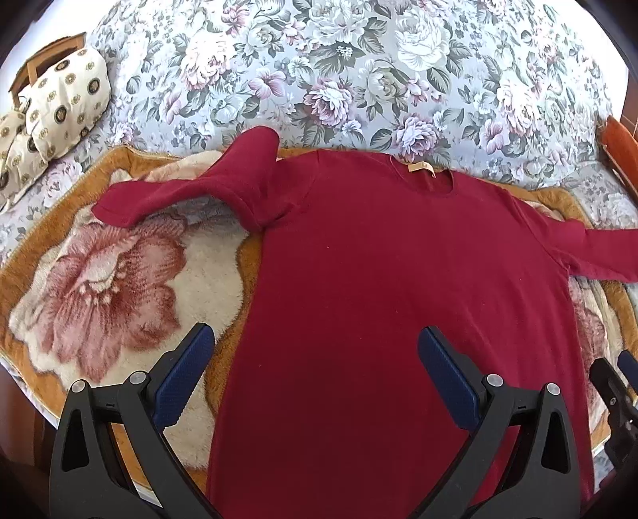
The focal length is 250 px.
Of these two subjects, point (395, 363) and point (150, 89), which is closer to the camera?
point (395, 363)

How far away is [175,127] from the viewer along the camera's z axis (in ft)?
1.23

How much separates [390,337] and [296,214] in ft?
0.49

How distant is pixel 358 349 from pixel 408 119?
368 mm

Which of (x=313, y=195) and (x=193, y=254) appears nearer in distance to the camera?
(x=193, y=254)

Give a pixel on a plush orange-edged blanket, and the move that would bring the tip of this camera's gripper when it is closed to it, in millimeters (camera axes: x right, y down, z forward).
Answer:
(119, 288), offset (-203, -7, 63)

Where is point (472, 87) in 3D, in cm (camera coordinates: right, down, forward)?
(28.1, -31.2, 29.0)

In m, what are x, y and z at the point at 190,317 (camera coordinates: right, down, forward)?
(-0.103, 0.046, 0.181)

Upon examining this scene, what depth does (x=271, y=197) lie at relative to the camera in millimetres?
255

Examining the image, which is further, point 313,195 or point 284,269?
point 313,195

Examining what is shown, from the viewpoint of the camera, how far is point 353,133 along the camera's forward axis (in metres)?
0.37

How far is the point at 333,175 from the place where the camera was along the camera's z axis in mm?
305

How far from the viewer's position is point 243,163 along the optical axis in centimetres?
21.5

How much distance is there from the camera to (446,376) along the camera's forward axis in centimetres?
8.1

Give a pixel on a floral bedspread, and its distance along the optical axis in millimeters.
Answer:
(359,72), 309 millimeters

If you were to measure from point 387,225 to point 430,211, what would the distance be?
0.231 feet

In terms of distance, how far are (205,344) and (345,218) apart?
18.6 centimetres

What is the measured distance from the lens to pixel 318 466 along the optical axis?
11.2 centimetres

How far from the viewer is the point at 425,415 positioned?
0.422 feet
